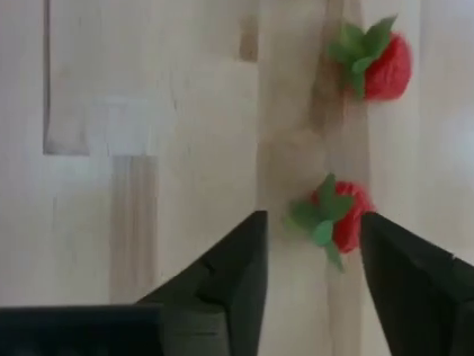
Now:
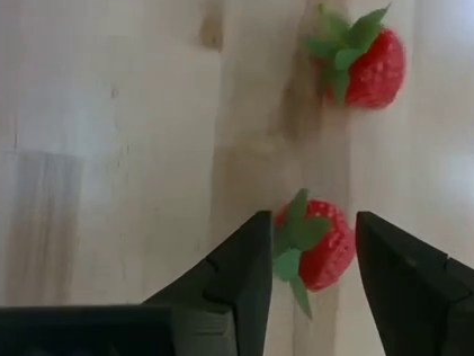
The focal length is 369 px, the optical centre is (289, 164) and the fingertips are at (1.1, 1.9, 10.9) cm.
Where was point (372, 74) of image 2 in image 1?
[384, 76]
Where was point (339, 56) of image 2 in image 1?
[356, 65]
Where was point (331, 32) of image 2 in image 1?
[348, 40]
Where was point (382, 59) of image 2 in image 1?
[392, 62]
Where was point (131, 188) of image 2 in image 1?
[194, 178]
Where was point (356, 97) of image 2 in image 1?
[372, 94]
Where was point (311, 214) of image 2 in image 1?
[338, 193]
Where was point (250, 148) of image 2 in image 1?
[285, 141]
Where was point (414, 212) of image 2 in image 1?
[426, 185]
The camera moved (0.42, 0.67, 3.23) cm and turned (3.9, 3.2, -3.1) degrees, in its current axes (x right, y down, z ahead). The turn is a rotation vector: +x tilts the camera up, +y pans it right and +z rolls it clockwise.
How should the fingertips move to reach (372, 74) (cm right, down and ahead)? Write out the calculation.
Match in image 1: (384, 76)
Lens distortion: small
Without the rotation = (384, 76) rotated by (-3.9, -3.2, 3.1) degrees = (365, 108)
Disparity in y = 108 - 74 = 34 px
Pixels from centre = 108 - 164 = -56 px
Depth = (focal length * move down - pixels from centre * move ahead) / disparity = (369 * 0.67 - (-56) * 3.23) / 34 = (247.23 - (-180.88)) / 34 = 428.11 / 34 = 12.6 cm
Right of the camera = (x - centre x) * depth / focal length = (372 - 289) * 12.6 / 369 = 2.8 cm
Down from the camera = (y - centre y) * depth / focal length = (74 - 164) * 12.6 / 369 = -3.1 cm
Offset = (right, down, depth) - fingertips = (2.8, -3.1, 12.6) - (1.1, 1.9, 10.9) = (1.7, -5.0, 1.7) cm
Between the fingers? no
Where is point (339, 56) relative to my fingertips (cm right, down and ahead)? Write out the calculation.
Match in image 1: (356, 65)
Lens distortion: small
Without the rotation = (356, 65) rotated by (-3.9, -3.2, 3.1) degrees = (338, 95)
Disparity in y = 95 - 56 = 39 px
Pixels from centre = 95 - 164 = -69 px
Depth = (focal length * move down - pixels from centre * move ahead) / disparity = (369 * 0.67 - (-69) * 3.23) / 39 = (247.23 - (-222.87)) / 39 = 470.1 / 39 = 12.1 cm
Right of the camera = (x - centre x) * depth / focal length = (339 - 289) * 12.1 / 369 = 1.6 cm
Down from the camera = (y - centre y) * depth / focal length = (56 - 164) * 12.1 / 369 = -3.5 cm
Offset = (right, down, depth) - fingertips = (1.6, -3.5, 12.1) - (1.1, 1.9, 10.9) = (0.5, -5.4, 1.2) cm
Between the fingers? no
